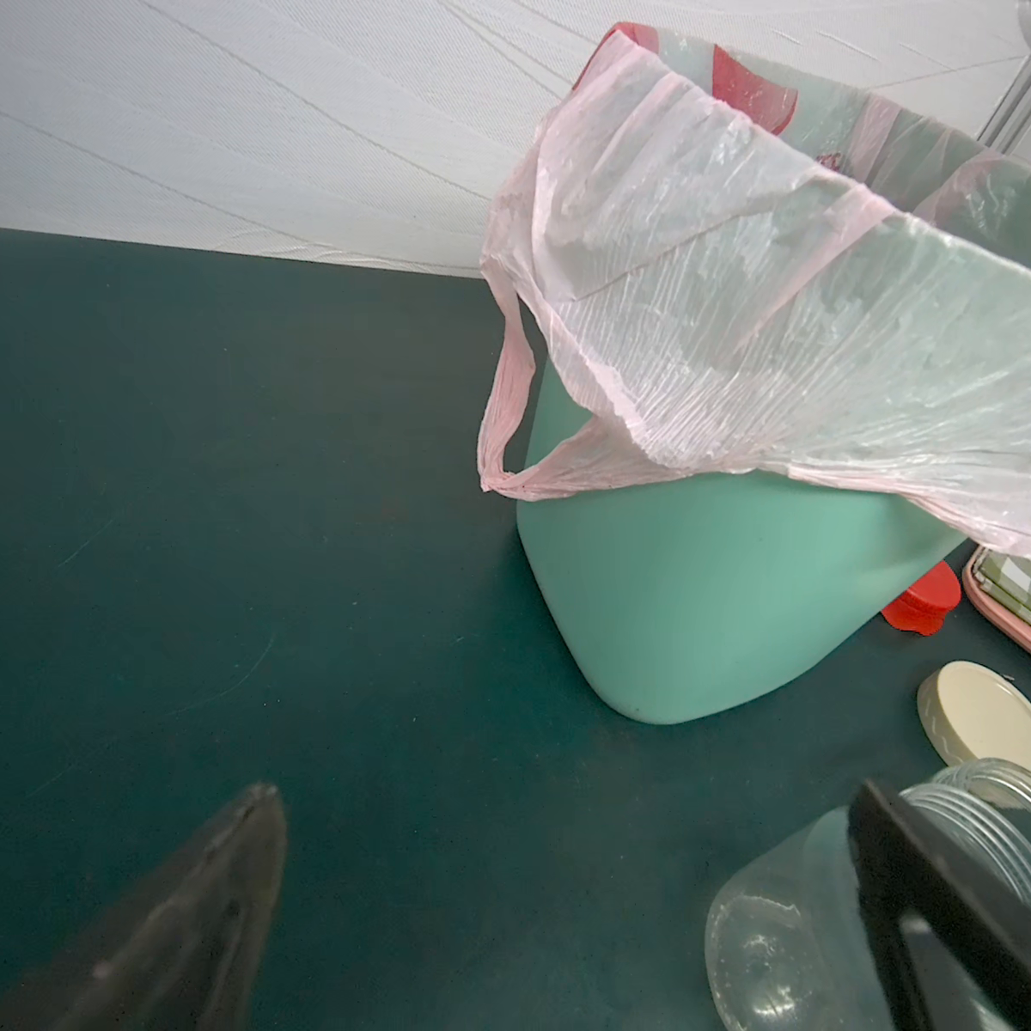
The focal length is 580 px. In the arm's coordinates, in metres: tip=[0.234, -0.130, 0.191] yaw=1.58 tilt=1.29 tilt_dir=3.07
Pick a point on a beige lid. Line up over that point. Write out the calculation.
Beige lid: at (978, 717)
Going straight down, the gripper lands at: (434, 1007)
Gap right in the picture ≈ 0.318 m
Gap up in the picture ≈ 0.139 m
Picture right, in the arm's axes = (cos(yaw), sin(yaw)) = (cos(1.58), sin(1.58)) = (-0.009, 1.000)
Picture up, in the arm's axes = (-sin(yaw), cos(yaw)) = (-1.000, -0.009)
Move = gap right × picture right + gap up × picture up = 0.318 × (-0.009, 1.000) + 0.139 × (-1.000, -0.009) = (-0.142, 0.317) m
New position = tip + move = (0.234, -0.130) + (-0.142, 0.317) = (0.092, 0.187) m
Distance to move = √((-0.142)² + 0.317²) = 0.347 m
Lined up already (within 0.02 m)? 0.347 ≥ 0.02, so no
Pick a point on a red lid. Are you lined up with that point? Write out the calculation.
Red lid: at (920, 610)
Going straight down, the gripper lands at: (434, 1007)
Gap right in the picture ≈ 0.313 m
Gap up in the picture ≈ 0.215 m
Picture right, in the arm's axes = (cos(yaw), sin(yaw)) = (cos(1.58), sin(1.58)) = (-0.009, 1.000)
Picture up, in the arm's axes = (-sin(yaw), cos(yaw)) = (-1.000, -0.009)
Move = gap right × picture right + gap up × picture up = 0.313 × (-0.009, 1.000) + 0.215 × (-1.000, -0.009) = (-0.218, 0.311) m
New position = tip + move = (0.234, -0.130) + (-0.218, 0.311) = (0.016, 0.181) m
Distance to move = √((-0.218)² + 0.311²) = 0.380 m
Lined up (within 0.02 m)? 0.380 ≥ 0.02, so no
